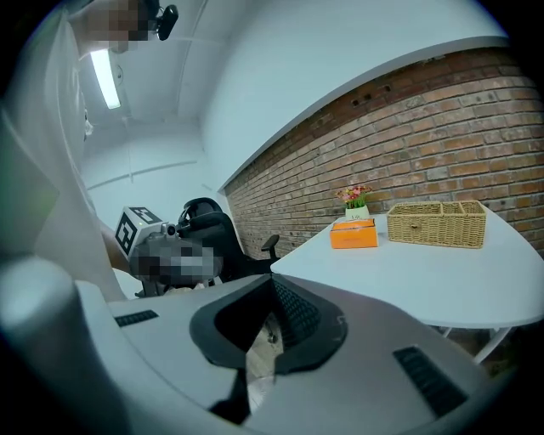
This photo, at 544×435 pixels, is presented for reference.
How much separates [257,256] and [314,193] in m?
1.496

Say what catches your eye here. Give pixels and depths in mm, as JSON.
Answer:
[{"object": "packet", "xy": [354, 234], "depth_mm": 376}]

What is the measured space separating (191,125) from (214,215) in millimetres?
2745

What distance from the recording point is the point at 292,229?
1.204 metres

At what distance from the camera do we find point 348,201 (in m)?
0.588

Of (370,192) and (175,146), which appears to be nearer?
(370,192)

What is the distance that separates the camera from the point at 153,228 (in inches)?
6.64

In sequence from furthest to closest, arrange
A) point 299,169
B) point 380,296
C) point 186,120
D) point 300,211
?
point 186,120
point 300,211
point 299,169
point 380,296

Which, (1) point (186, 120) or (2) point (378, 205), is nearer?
(2) point (378, 205)

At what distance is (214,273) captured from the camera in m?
0.166

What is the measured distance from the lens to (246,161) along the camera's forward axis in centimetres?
126.8

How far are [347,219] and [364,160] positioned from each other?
1.123ft

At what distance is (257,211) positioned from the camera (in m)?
1.617

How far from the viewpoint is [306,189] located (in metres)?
0.954

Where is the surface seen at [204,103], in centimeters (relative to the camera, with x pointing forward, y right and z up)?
(170.7, -122.8, 202.0)

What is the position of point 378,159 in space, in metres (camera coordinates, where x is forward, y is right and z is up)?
(0.522, 0.545, 0.291)

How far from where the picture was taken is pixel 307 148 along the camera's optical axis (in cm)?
83.1

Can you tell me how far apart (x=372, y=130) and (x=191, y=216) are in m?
1.125
